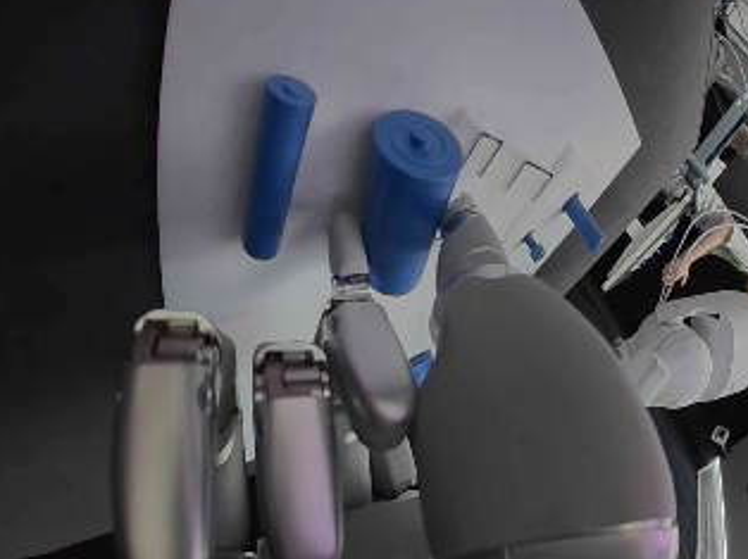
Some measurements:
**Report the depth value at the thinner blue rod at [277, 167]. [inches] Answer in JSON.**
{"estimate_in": 3.2}

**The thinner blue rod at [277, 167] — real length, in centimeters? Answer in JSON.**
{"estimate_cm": 4.8}

